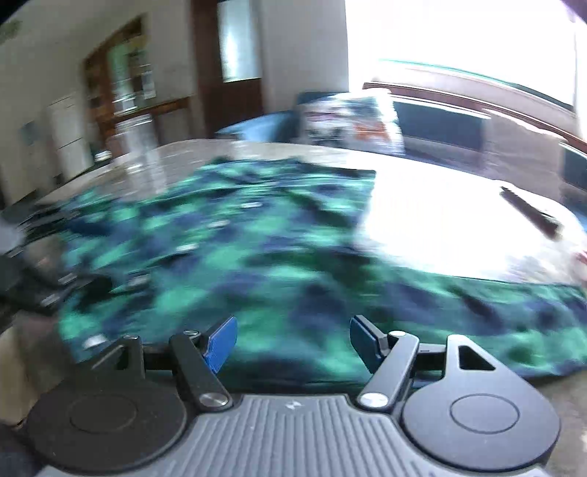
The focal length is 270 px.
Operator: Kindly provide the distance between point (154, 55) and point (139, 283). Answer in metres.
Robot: 3.51m
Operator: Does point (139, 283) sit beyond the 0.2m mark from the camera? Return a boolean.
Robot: true
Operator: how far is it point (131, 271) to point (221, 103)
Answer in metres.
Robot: 2.89m
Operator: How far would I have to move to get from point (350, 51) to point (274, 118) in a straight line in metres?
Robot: 0.80m
